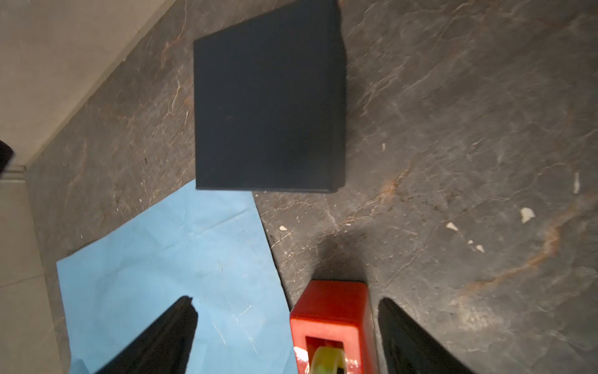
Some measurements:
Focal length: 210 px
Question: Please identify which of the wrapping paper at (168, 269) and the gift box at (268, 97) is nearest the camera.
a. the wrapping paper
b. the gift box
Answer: b

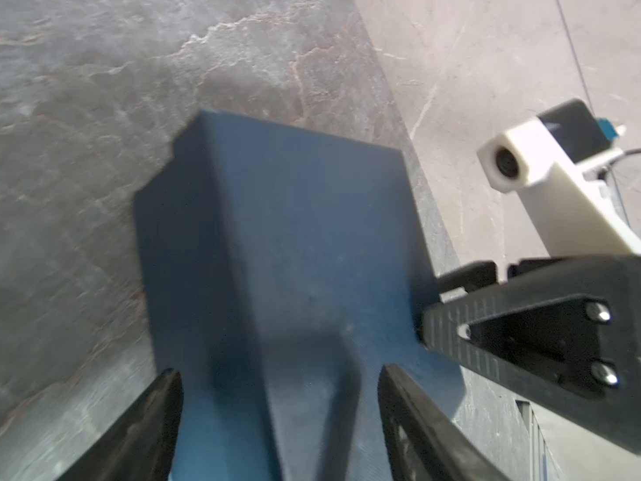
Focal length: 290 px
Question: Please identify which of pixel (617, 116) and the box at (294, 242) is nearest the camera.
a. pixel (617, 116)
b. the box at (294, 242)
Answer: b

